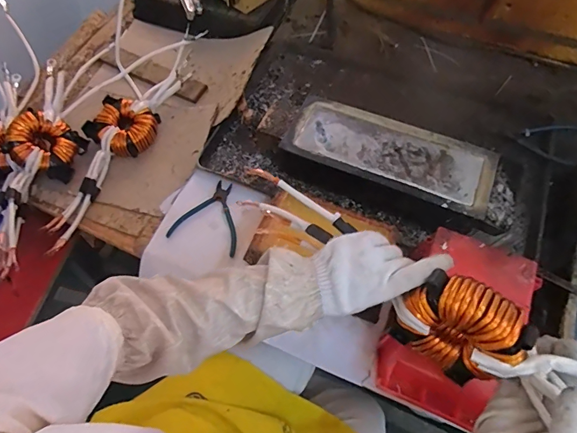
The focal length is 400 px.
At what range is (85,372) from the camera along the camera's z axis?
0.299 meters

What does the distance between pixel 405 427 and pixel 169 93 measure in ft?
3.599

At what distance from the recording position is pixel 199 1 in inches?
36.82

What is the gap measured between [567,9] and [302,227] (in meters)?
0.835

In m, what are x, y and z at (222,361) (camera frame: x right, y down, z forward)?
(-0.102, 0.220, 0.610)

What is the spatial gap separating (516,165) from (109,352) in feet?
2.220

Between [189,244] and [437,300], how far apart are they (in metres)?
0.422

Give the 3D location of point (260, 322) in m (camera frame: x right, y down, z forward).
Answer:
(-0.029, 0.110, 0.417)

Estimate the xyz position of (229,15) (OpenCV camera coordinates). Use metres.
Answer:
(-0.141, -0.471, 0.942)

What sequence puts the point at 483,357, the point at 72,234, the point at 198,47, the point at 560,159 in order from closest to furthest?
the point at 483,357 → the point at 72,234 → the point at 560,159 → the point at 198,47

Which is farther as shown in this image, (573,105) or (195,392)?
(573,105)

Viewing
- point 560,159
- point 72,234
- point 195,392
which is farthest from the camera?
point 560,159

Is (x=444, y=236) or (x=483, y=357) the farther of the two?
(x=444, y=236)

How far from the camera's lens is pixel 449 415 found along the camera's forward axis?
509mm

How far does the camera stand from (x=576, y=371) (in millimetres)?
403

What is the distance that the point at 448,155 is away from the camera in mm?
700

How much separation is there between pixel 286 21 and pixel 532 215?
0.698 m

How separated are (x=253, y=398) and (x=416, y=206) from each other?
0.408m

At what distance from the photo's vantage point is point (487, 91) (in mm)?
888

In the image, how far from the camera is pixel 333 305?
43.3cm

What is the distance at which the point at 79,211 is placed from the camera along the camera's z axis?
2.354ft

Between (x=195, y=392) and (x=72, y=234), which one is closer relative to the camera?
(x=195, y=392)

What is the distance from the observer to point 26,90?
87.3cm
